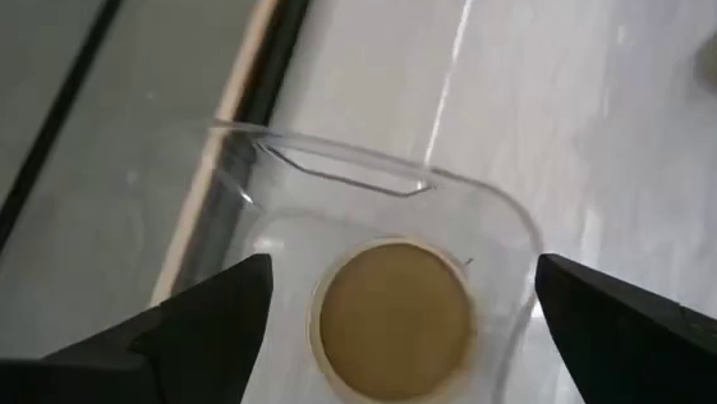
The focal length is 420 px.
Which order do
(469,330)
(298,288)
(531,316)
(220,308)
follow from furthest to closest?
1. (298,288)
2. (531,316)
3. (469,330)
4. (220,308)

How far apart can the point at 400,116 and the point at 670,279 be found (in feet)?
0.63

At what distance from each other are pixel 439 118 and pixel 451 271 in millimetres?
160

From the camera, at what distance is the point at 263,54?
11.55 inches

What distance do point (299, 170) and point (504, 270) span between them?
14.7 centimetres

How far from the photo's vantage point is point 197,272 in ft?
0.86

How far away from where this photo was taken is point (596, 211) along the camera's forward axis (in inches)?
9.86

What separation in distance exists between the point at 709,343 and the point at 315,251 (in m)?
0.22

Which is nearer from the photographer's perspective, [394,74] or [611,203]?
[611,203]

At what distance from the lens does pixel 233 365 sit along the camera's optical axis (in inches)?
3.31

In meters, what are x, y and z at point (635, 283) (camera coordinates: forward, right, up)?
(0.238, 0.163, -0.048)

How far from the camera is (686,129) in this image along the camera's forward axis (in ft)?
0.84

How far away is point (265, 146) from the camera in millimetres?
290

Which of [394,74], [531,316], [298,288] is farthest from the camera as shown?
[394,74]

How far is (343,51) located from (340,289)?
0.21m

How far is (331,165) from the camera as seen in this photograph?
0.28m

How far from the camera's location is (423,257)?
144 millimetres

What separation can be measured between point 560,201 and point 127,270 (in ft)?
0.99

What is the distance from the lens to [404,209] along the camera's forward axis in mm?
267

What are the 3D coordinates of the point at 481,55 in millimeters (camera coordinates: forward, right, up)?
(286, 86, 103)

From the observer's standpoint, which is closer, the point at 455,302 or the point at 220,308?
the point at 220,308

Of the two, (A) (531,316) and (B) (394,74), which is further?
(B) (394,74)

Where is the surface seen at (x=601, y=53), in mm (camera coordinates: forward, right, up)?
(275, 166, 102)
